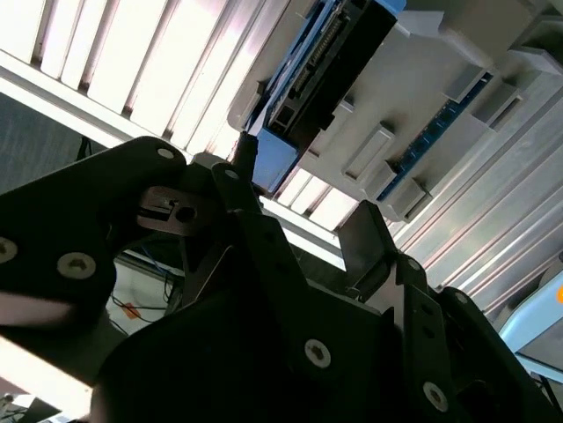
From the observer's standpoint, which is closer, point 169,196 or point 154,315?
point 169,196

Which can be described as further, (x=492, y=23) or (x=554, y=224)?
(x=554, y=224)

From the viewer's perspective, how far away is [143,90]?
0.990 ft

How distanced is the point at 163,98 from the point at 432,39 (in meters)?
0.23

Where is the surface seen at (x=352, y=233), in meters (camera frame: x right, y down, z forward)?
(0.031, 0.010, 0.152)

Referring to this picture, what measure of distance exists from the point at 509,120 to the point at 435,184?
0.278ft

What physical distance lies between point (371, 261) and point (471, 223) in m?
0.30

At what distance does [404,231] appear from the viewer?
37.7 centimetres

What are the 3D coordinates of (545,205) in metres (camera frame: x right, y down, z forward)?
(0.279, -0.004, 0.363)

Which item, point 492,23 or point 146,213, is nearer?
point 146,213

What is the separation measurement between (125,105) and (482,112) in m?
0.31

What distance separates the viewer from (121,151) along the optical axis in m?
0.10

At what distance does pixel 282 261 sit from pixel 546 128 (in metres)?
0.35

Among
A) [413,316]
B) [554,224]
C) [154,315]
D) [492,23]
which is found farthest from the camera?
[154,315]

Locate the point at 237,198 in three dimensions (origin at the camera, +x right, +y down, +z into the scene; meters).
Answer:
(-0.013, -0.003, 0.102)

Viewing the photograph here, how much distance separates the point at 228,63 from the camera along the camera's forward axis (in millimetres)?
290

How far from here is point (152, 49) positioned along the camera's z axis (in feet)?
0.93

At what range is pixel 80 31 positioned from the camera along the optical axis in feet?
0.91

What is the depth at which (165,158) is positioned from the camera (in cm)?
10.2

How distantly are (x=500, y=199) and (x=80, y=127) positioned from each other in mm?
418

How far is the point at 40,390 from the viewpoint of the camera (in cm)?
6.1

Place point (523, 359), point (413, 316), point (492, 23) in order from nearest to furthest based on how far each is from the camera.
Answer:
point (413, 316)
point (492, 23)
point (523, 359)

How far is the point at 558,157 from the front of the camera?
335 mm
